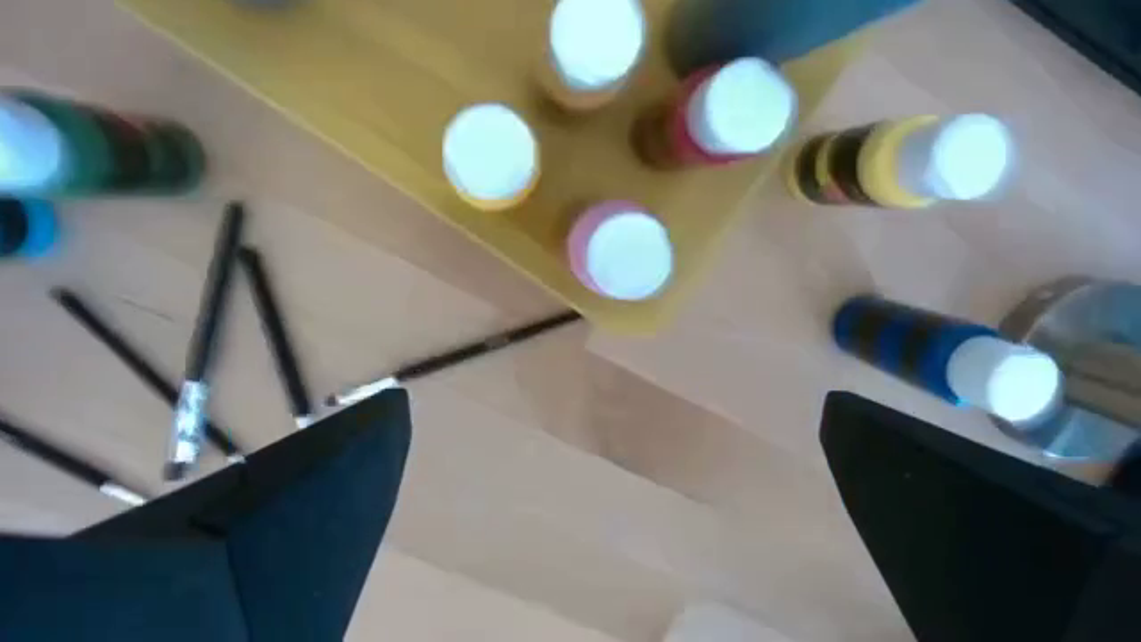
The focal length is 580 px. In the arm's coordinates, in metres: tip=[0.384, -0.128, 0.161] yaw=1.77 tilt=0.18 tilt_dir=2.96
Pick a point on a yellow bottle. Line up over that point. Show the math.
Yellow bottle: pixel (901, 161)
Where the gripper would land: (575, 309)
Error right in the picture ≈ 0.112 m
Error up in the picture ≈ 0.054 m
Picture right, in the arm's axes = (cos(yaw), sin(yaw)) = (cos(1.77), sin(1.77)) = (-0.198, 0.980)
Picture up, in the arm's axes = (-sin(yaw), cos(yaw)) = (-0.980, -0.198)
Move = error right × picture right + error up × picture up = 0.112 × (-0.198, 0.980) + 0.054 × (-0.980, -0.198) = (-0.075, 0.099) m
New position = tip + move = (0.384, -0.128) + (-0.075, 0.099) = (0.309, -0.029) m
Distance to move = √((-0.075)² + 0.099²) = 0.124 m
Lined up before the move (within 0.02 m)? 0.124 ≥ 0.02, so no
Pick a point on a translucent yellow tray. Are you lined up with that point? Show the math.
Translucent yellow tray: pixel (357, 72)
Where the gripper would land: (575, 309)
Error right in the picture ≈ -0.092 m
Error up in the picture ≈ 0.096 m
Picture right, in the arm's axes = (cos(yaw), sin(yaw)) = (cos(1.77), sin(1.77)) = (-0.198, 0.980)
Picture up, in the arm's axes = (-sin(yaw), cos(yaw)) = (-0.980, -0.198)
Move = error right × picture right + error up × picture up = -0.092 × (-0.198, 0.980) + 0.096 × (-0.980, -0.198) = (-0.076, -0.109) m
New position = tip + move = (0.384, -0.128) + (-0.076, -0.109) = (0.308, -0.237) m
Distance to move = √((-0.076)² + (-0.109)²) = 0.133 m
Lined up (within 0.02 m)? 0.133 ≥ 0.02, so no
